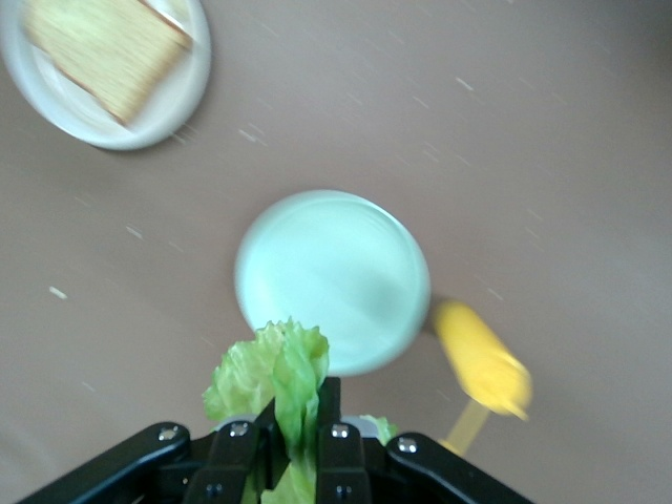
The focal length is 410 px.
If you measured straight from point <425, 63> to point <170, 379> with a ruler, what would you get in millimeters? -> about 463 millimetres
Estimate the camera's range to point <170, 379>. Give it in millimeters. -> about 496 millimetres
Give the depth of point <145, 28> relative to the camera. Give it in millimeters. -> about 393 millimetres
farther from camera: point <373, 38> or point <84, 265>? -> point <84, 265>
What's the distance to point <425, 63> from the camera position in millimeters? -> about 407 millimetres
